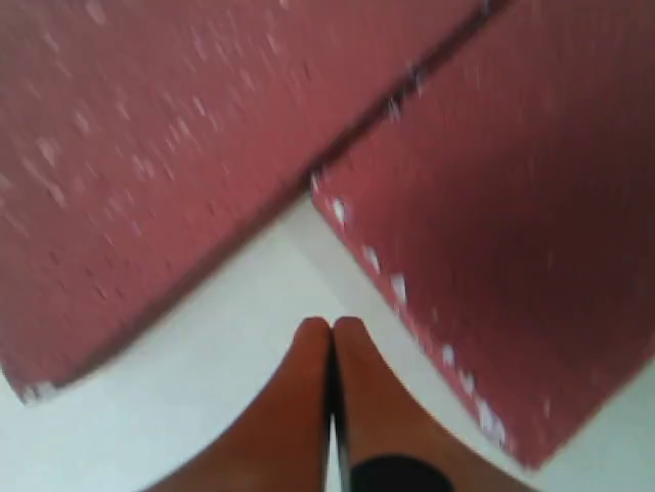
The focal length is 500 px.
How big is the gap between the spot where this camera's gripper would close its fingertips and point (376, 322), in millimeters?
107

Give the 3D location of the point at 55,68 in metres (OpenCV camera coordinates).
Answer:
(-0.095, -0.055, 0.180)

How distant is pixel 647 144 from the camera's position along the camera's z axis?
184 mm

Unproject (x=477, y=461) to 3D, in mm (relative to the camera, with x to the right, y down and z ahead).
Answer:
(19, 30, 64)

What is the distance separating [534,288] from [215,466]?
0.472 ft

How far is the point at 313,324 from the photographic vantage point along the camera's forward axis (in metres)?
0.110

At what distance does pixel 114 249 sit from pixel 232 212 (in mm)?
43

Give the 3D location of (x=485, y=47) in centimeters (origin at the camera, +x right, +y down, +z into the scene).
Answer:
(5.9, -6.4, 18.6)

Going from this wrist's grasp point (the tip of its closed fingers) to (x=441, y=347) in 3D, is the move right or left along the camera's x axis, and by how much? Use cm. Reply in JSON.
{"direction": "right", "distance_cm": 3.9}

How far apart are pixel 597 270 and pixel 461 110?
0.074 meters

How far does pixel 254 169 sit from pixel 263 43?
45 mm

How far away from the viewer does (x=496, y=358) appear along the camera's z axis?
0.574 ft

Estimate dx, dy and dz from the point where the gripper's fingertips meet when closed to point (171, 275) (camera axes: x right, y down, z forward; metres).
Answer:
(-0.055, -0.014, 0.057)

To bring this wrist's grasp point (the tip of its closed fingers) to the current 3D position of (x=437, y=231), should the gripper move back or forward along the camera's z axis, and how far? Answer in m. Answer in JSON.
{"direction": "forward", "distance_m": 0.059}

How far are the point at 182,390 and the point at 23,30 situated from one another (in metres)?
0.152

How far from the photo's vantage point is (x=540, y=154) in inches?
7.17

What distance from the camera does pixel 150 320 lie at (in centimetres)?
20.1

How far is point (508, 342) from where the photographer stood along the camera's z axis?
175 mm

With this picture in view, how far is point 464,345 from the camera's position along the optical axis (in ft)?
0.577

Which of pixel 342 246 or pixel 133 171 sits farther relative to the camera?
pixel 342 246

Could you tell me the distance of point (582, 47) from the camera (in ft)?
0.614

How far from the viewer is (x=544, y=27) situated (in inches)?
7.38

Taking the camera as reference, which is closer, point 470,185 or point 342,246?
point 470,185

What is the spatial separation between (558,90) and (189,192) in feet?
0.452
